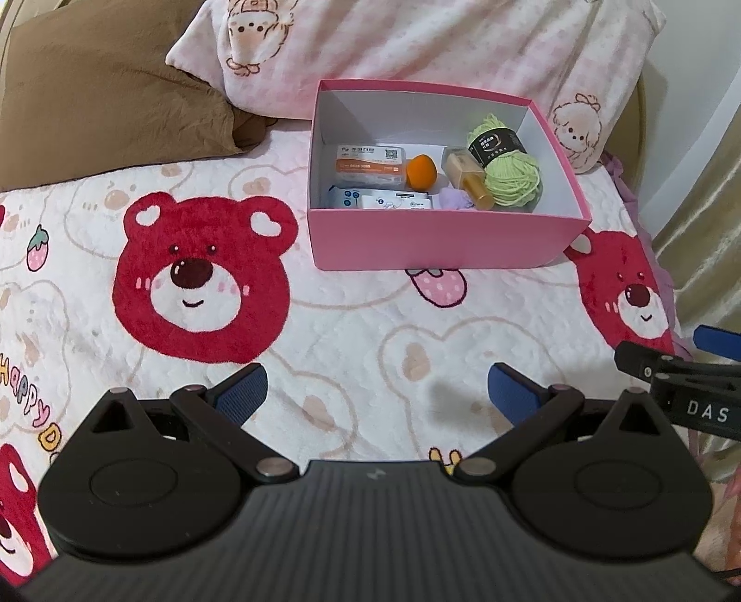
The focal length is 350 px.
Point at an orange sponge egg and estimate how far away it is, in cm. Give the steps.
Pixel: (420, 172)
Edge pixels: (405, 172), (437, 172)
Span in pixels = 437 - 405 = 32 px
Physical span ≈ 3.9 cm
Distance = focal length · physical span / span in pixels = 350 · 3.9 / 32 = 42.7 cm
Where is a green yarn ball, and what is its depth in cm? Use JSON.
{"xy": [509, 178], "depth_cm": 37.1}
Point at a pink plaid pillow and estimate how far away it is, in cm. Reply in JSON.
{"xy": [417, 41], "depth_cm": 34.8}
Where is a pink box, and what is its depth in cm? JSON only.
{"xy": [440, 238], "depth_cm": 32.0}
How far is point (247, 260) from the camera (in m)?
0.362
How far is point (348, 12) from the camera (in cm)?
31.4
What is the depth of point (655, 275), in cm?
40.3
